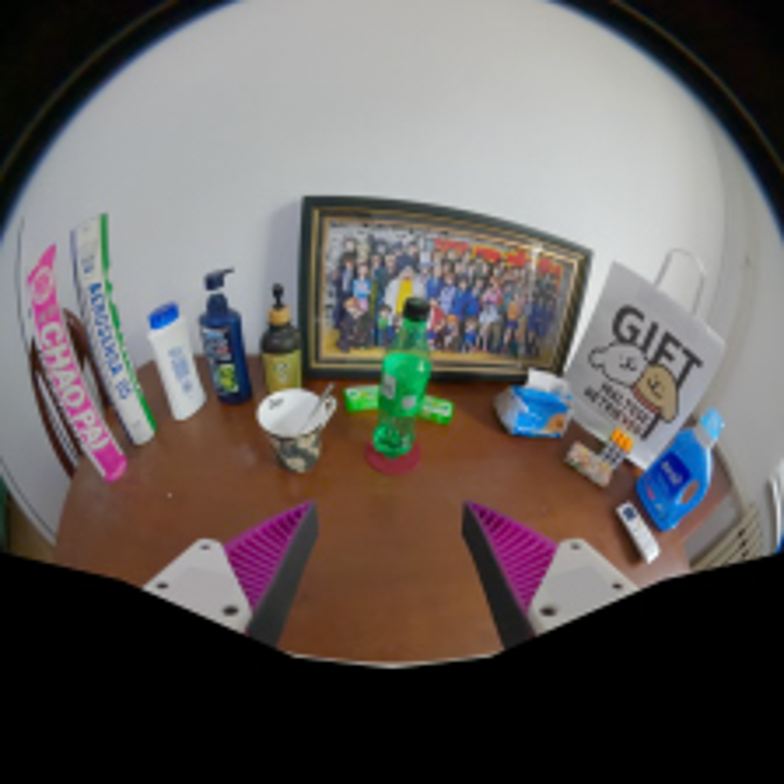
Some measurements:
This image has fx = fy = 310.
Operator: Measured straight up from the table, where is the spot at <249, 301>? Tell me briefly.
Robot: Measured up from the table, the spot at <249, 301> is at 13.1 cm.
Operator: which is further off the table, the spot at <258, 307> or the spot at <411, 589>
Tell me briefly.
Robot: The one that's higher is the spot at <258, 307>.
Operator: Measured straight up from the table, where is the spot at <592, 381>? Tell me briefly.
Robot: Measured up from the table, the spot at <592, 381> is at 10.7 cm.
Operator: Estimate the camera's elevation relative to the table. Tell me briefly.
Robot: The lens's height over the table is 37.7 cm.
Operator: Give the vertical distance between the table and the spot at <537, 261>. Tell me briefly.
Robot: The spot at <537, 261> is 28.4 cm above the table.
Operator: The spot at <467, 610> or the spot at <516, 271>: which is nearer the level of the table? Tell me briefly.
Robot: The one that's lower is the spot at <467, 610>.
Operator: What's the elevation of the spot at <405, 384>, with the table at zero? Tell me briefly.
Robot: Measured up from the table, the spot at <405, 384> is at 15.6 cm.
